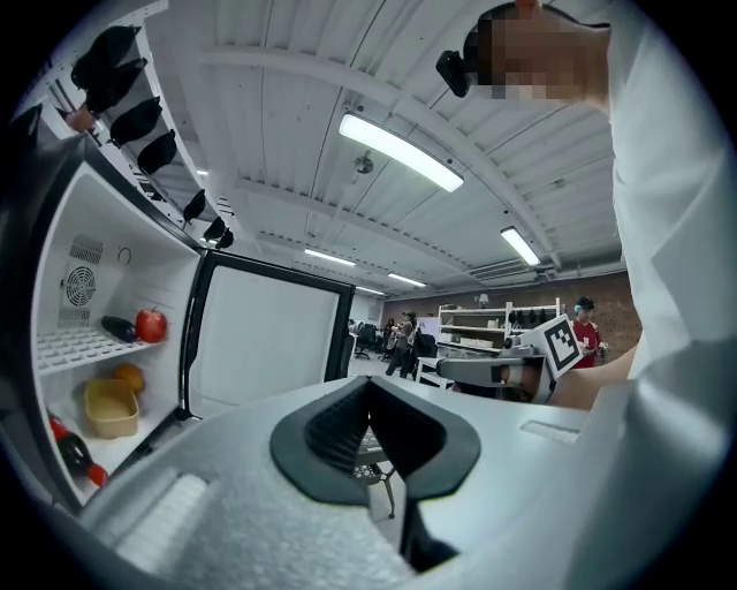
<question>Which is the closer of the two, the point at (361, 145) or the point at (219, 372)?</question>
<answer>The point at (219, 372).</answer>
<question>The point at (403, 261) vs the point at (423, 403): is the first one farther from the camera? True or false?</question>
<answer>True.</answer>
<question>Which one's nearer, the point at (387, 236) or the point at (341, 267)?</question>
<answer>The point at (387, 236).</answer>
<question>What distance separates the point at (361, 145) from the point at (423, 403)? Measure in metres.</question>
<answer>2.25 m.</answer>
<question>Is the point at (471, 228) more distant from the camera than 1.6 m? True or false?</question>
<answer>True.</answer>
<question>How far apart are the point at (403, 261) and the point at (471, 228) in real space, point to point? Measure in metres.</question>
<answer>1.95 m.</answer>
